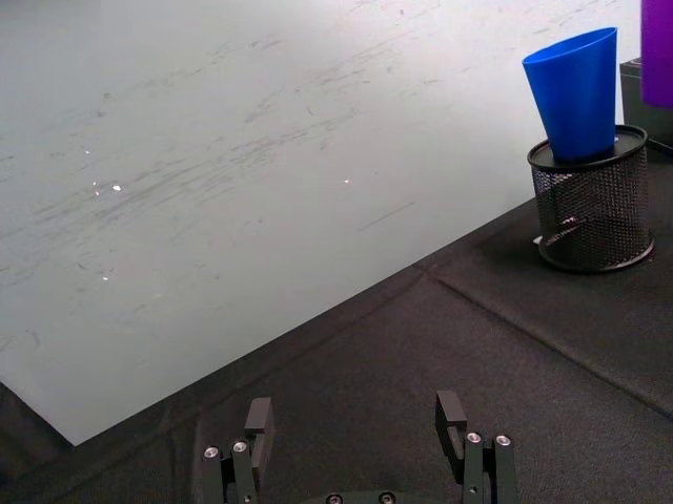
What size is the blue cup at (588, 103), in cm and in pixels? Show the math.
Physical size ≈ 9.5 cm
Endpoints: (567, 39), (604, 150)
Apparent size = sqrt((604 - 567)^2 + (150 - 39)^2) = 117 px
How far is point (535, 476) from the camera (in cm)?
22.5
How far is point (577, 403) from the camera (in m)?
0.252
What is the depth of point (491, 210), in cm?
82.1
